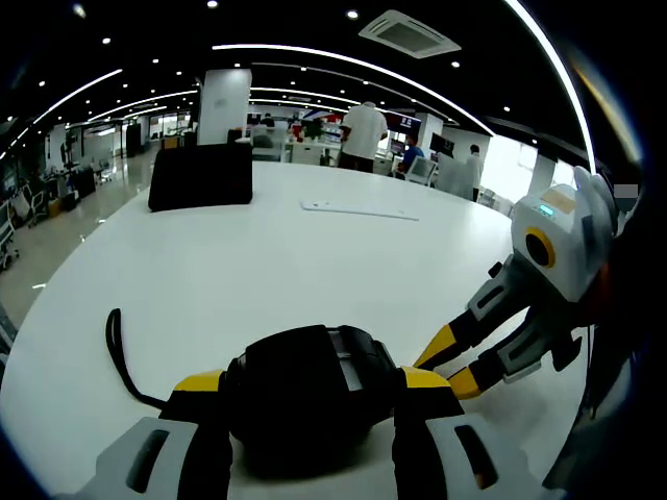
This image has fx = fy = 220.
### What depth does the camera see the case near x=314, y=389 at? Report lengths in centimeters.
7.0

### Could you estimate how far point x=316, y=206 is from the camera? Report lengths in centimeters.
43.3

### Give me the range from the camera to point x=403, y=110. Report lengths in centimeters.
514.9

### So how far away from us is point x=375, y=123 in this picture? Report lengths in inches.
81.5

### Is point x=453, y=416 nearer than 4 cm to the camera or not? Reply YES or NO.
NO.

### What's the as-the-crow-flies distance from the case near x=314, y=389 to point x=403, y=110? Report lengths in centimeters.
727.1

